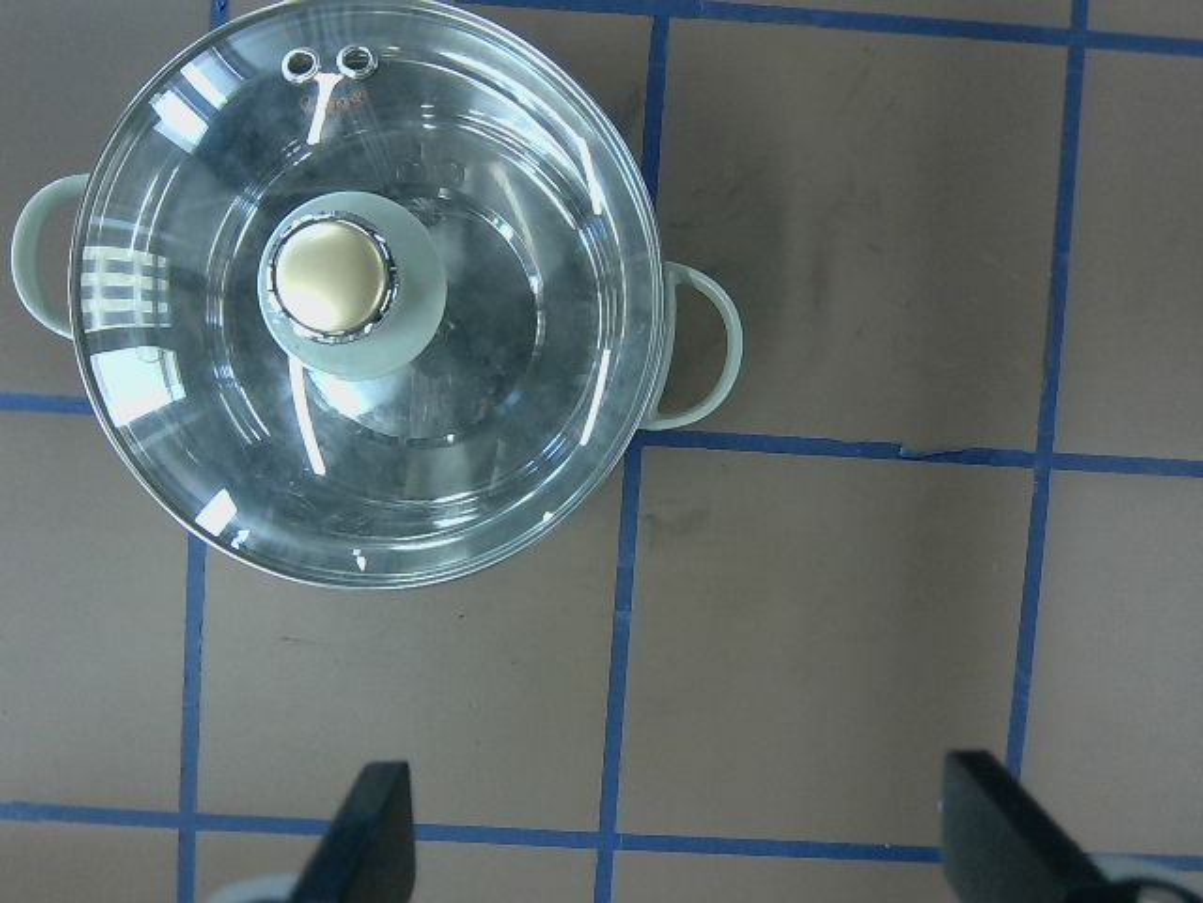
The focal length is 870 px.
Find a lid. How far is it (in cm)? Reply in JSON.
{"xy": [508, 377], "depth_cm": 45.0}
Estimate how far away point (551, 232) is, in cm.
41.9
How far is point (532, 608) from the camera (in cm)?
49.9
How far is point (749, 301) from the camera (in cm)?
49.0
